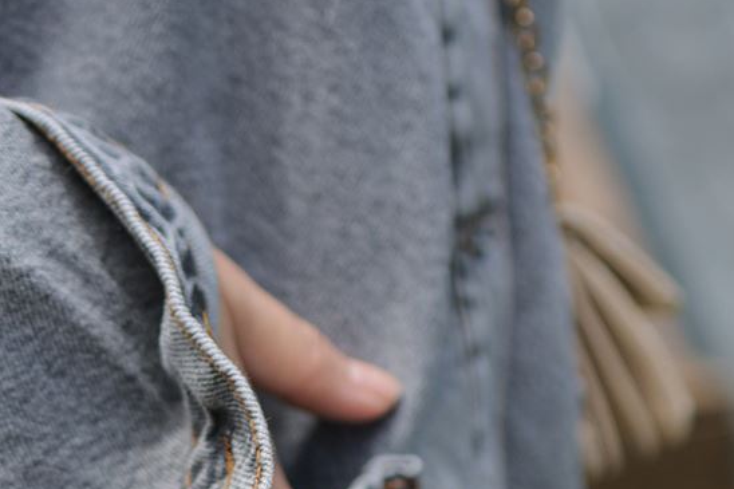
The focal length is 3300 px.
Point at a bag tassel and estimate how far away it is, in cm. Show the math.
Position in the image: (623, 343)
Edges: (594, 208), (644, 456)
Size in pixels = sqrt((644 - 594)^2 + (456 - 208)^2) = 253 px
Real size ≈ 9.1 cm
Distance = focal length * real size / size in pixels = 3300 * 9.1 / 253 = 118.7 cm
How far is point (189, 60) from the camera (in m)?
0.949
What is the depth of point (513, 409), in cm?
103.9
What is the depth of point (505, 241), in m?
1.014
